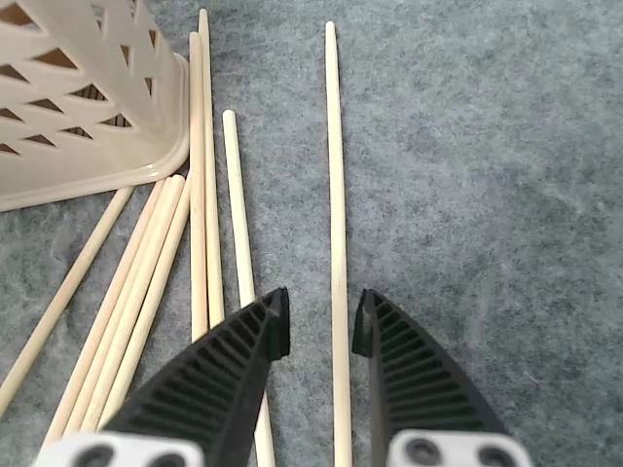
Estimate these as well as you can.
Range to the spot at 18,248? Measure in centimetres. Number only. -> 20.0
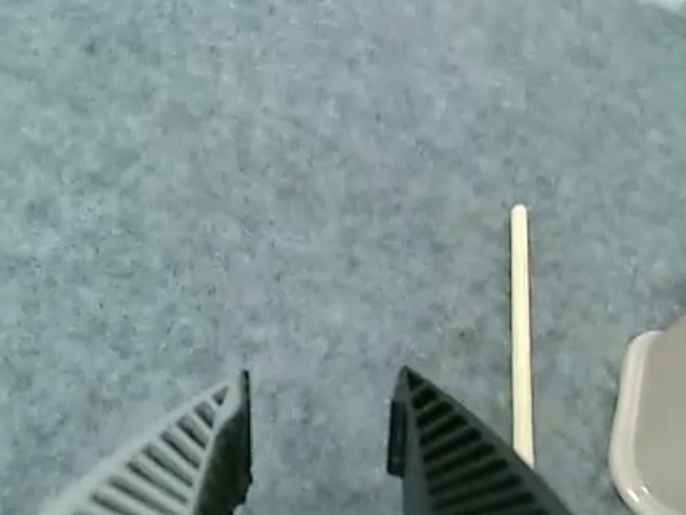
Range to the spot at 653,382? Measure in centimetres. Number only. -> 23.2
